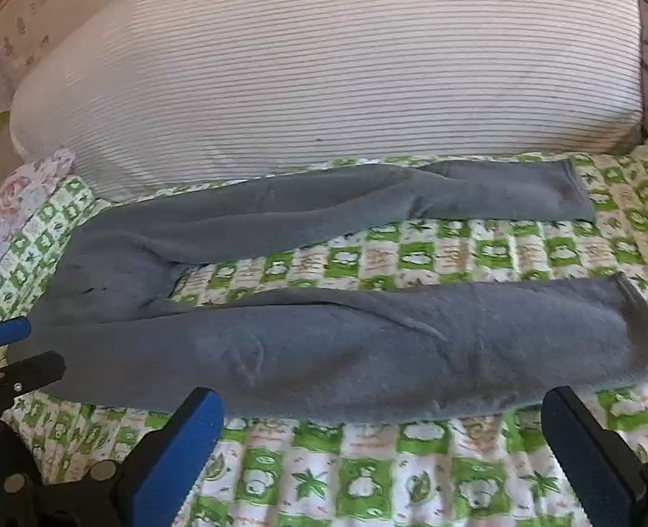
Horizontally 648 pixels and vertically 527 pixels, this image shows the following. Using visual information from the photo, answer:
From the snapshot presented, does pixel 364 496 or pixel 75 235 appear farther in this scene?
pixel 75 235

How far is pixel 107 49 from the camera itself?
564 millimetres

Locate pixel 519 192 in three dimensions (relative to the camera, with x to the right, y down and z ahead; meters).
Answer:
(0.218, -0.084, 0.382)

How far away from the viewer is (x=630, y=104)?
1.361 feet

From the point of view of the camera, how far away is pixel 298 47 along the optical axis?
52.1cm

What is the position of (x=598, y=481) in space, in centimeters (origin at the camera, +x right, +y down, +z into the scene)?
(6.3, 5.2, 6.0)

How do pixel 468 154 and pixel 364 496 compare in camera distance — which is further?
pixel 468 154

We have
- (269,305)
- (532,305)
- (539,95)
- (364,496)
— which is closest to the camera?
(364,496)

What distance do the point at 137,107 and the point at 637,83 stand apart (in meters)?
0.882

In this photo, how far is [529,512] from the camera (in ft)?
0.554

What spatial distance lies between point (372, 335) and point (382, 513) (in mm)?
145

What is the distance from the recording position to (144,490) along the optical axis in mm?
67

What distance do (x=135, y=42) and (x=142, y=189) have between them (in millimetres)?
313

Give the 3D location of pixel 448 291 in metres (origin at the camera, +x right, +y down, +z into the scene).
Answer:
(0.103, 0.023, 0.301)

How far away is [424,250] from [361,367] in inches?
6.02

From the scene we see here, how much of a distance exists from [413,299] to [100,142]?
738 millimetres

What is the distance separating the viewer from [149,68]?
1.893 feet

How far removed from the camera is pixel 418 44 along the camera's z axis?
477 mm

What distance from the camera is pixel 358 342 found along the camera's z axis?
306 mm

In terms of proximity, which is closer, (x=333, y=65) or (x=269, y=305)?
(x=269, y=305)

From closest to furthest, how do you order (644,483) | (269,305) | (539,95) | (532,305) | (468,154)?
1. (644,483)
2. (532,305)
3. (269,305)
4. (539,95)
5. (468,154)

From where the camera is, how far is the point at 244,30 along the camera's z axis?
1.701 ft

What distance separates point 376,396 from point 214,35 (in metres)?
0.591
